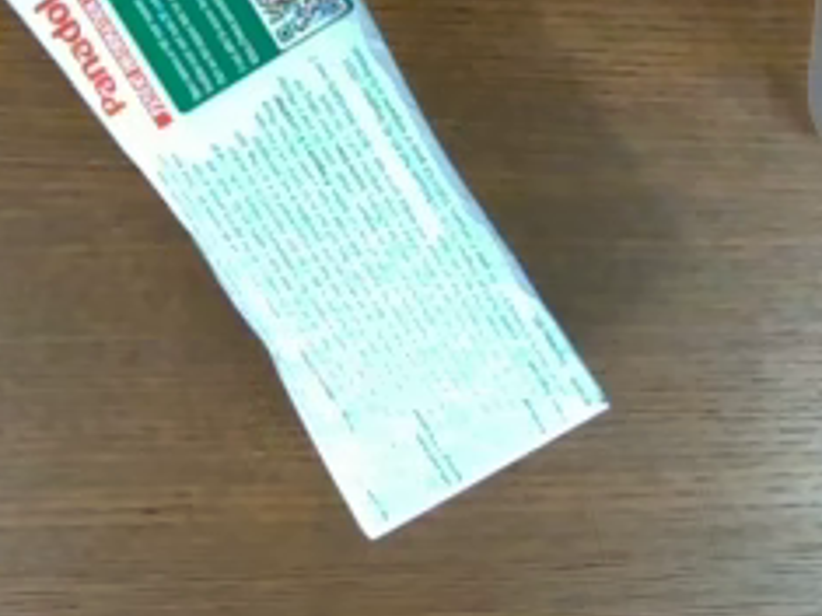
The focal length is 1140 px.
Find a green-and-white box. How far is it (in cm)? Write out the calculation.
Location: (295, 166)
Edges: (196, 242), (419, 110)
Apparent span = √((419 − 196)² + (242 − 110)²) = 259 px
True span ≈ 4.4 cm
Depth = focal length × true span / apparent span = 1140 × 4.4 / 259 = 19.4 cm
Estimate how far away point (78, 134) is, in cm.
21.8
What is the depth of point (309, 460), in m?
0.236
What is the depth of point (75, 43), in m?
0.186
